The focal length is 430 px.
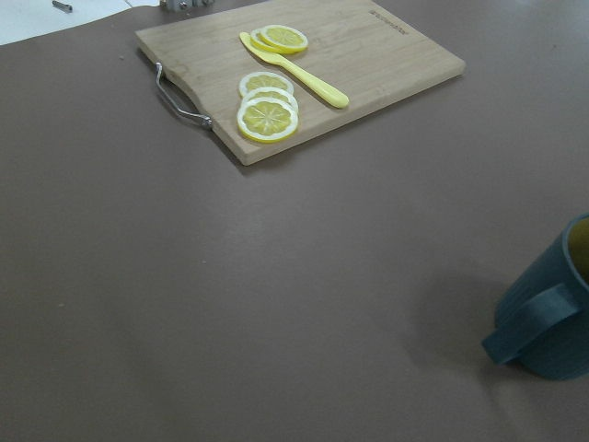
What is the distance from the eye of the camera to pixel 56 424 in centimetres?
25.4

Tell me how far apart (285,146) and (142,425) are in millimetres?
266

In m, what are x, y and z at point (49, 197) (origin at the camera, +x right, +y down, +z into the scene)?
(-0.205, -0.022, 0.356)

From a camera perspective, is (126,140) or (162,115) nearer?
(126,140)

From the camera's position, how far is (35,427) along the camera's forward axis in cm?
25.2

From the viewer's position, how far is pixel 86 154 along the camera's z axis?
0.39 m

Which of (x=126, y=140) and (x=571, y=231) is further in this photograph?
(x=126, y=140)

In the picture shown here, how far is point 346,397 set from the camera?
283 millimetres

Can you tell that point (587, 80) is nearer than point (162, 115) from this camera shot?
No

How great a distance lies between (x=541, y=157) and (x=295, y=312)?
1.083 feet

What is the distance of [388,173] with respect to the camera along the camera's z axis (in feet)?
1.37

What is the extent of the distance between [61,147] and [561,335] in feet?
1.40

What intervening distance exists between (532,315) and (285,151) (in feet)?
0.84

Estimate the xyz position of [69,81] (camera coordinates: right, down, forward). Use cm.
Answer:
(-23.8, -15.0, 45.1)

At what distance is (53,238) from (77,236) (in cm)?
1.7

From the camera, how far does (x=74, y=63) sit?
0.47 metres

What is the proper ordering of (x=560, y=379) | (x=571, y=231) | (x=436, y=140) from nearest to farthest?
(x=571, y=231)
(x=560, y=379)
(x=436, y=140)

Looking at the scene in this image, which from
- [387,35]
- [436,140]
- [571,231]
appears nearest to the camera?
[571,231]

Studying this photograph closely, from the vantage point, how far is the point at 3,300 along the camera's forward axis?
0.30 meters

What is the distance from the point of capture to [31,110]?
0.42m

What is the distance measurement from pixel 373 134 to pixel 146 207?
240mm

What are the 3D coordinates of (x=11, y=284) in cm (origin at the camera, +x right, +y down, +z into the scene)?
(-20.3, 4.4, 30.5)

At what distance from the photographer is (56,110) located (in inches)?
16.61
